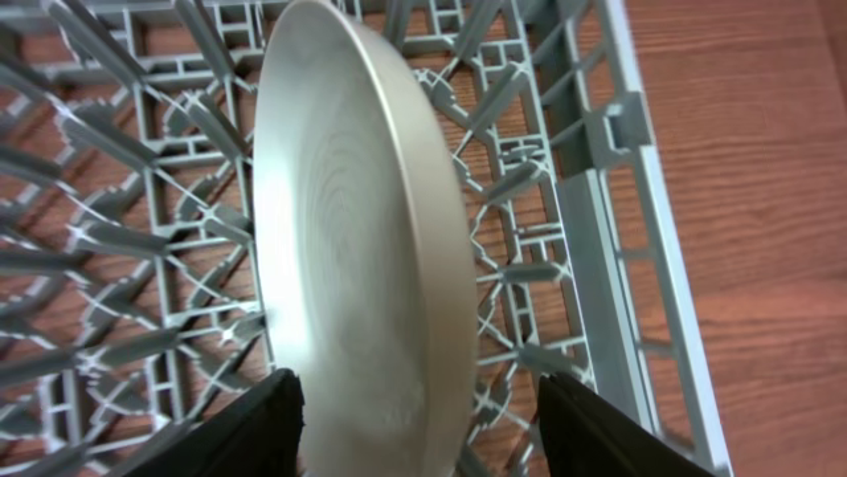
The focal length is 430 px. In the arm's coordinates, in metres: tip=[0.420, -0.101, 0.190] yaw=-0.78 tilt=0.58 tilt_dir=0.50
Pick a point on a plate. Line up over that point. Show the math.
Plate: pixel (368, 289)
Spot straight below the gripper: (418, 394)
Offset right in the picture ≈ -0.007 m
Offset up in the picture ≈ 0.024 m
Picture right, in the arm's axes = (cos(yaw), sin(yaw)) = (cos(-0.78), sin(-0.78)) = (0.711, -0.703)
Picture up, in the arm's axes = (-sin(yaw), cos(yaw)) = (0.703, 0.711)
Move = offset right · picture right + offset up · picture up = -0.007 · (0.711, -0.703) + 0.024 · (0.703, 0.711) = (0.012, 0.022) m
Goal = tip + move = (0.420, -0.101) + (0.012, 0.022) = (0.432, -0.079) m
Length of the move = √(0.012² + 0.022²) = 0.025 m
Already lined up (within 0.02 m)? 0.025 ≥ 0.02, so no
